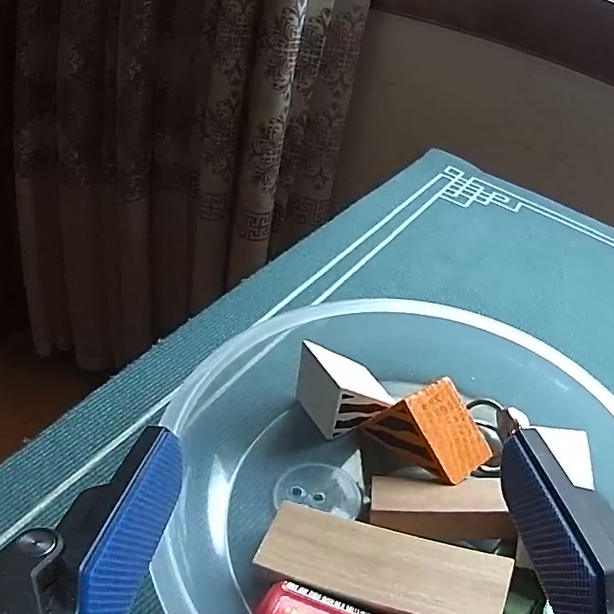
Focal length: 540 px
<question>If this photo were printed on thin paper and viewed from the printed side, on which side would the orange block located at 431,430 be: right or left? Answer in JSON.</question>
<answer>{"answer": "right"}</answer>
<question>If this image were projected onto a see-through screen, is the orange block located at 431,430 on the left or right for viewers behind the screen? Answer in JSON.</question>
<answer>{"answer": "left"}</answer>
